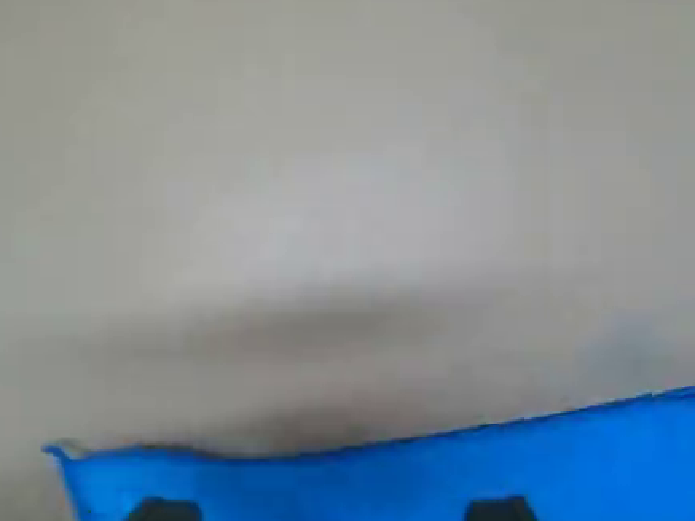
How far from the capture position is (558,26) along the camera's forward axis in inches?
13.50

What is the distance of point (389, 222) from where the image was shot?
33.9cm

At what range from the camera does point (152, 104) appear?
13.21 inches

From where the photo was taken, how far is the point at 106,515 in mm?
324

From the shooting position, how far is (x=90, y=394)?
33.3 centimetres

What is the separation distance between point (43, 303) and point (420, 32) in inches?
9.73

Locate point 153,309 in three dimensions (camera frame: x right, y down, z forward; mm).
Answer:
(-103, 27, 334)

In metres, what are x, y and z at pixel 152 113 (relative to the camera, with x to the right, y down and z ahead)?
(-0.102, -0.076, 0.335)

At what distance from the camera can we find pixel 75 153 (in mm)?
334

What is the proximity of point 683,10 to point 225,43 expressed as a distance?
252 millimetres

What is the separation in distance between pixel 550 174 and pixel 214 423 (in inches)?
9.07

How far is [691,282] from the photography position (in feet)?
1.128

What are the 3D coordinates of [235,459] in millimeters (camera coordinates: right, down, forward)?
(-62, 110, 334)

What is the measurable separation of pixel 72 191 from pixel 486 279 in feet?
0.743

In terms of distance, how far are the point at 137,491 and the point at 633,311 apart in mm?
292

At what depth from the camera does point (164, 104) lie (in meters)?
0.336

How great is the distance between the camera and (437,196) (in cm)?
34.0

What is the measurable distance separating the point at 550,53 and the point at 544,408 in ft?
0.648
